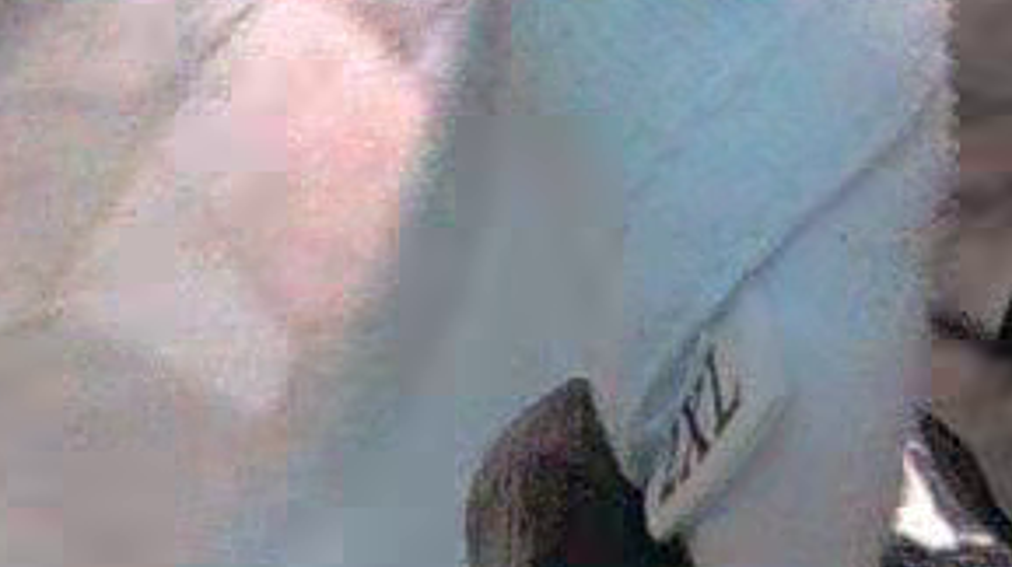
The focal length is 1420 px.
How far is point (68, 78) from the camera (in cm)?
100.8
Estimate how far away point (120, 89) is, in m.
1.013
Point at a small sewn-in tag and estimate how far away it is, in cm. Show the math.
Location: (737, 376)
Edges: (687, 524), (762, 309)
Apparent span = sqrt((762 - 687)**2 + (524 - 309)**2) = 228 px
Actual span ~ 1.0 cm
Depth = focal length * actual span / apparent span = 1420 * 1.0 / 228 = 6.2 cm
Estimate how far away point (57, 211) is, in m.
0.940
